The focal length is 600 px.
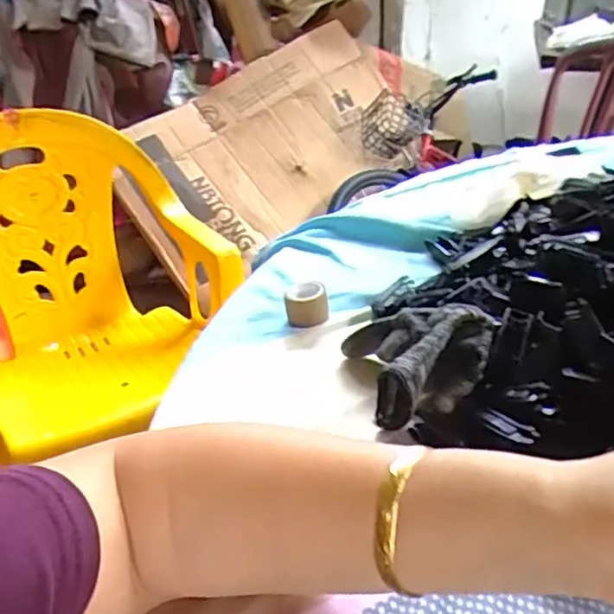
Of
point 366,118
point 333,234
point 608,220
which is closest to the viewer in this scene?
point 608,220

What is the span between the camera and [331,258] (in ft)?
1.973

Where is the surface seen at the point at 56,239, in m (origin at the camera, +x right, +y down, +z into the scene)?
(-0.571, -0.153, 1.379)

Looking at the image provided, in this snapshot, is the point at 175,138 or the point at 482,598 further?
the point at 175,138

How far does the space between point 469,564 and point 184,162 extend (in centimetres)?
224.5

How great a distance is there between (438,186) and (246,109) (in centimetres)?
177.4

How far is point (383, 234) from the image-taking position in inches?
24.31

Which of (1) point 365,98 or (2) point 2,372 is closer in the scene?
(2) point 2,372

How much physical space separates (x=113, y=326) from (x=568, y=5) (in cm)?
189.2

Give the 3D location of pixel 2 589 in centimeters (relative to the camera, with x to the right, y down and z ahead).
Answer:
(-10.5, 9.8, 20.9)

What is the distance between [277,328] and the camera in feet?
1.639

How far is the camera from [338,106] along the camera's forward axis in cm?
229.7

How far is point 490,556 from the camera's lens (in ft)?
0.637

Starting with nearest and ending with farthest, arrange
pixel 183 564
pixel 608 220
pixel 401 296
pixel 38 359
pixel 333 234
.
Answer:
pixel 183 564, pixel 608 220, pixel 401 296, pixel 333 234, pixel 38 359

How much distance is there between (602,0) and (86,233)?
191.2 cm

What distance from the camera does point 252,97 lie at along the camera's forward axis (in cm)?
224.5

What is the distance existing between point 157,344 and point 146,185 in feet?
1.180

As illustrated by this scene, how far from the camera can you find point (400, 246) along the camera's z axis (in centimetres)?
60.9

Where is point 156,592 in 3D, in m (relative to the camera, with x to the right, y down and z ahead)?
(-0.067, 0.128, 0.271)

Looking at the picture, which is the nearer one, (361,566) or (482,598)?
(361,566)

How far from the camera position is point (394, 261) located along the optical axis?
0.585 metres

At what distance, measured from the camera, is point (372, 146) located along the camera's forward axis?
218.5cm

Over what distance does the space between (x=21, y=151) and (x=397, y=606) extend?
1359 mm
